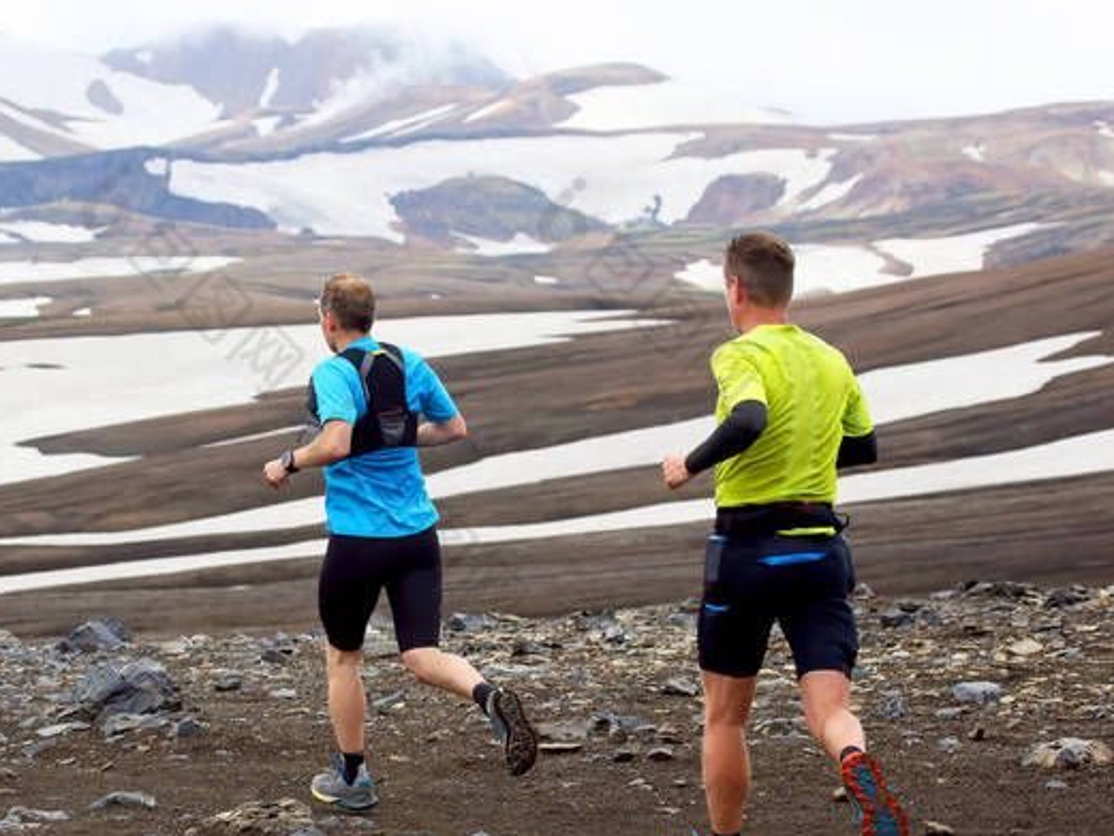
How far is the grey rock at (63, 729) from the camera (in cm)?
1107.0
